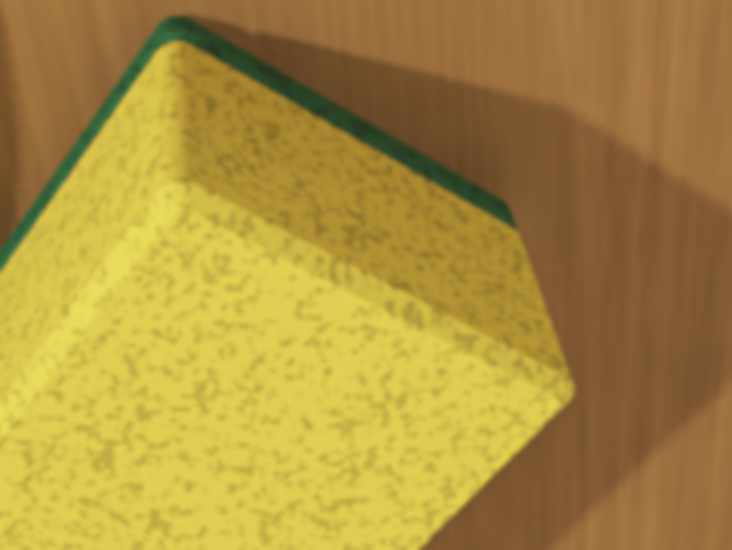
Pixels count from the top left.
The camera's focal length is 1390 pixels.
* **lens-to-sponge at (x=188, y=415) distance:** 15.9 cm
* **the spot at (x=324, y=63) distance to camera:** 18.0 cm
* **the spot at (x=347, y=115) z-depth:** 18.2 cm
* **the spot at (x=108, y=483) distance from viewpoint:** 16.4 cm
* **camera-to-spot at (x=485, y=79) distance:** 18.4 cm
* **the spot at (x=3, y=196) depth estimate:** 18.6 cm
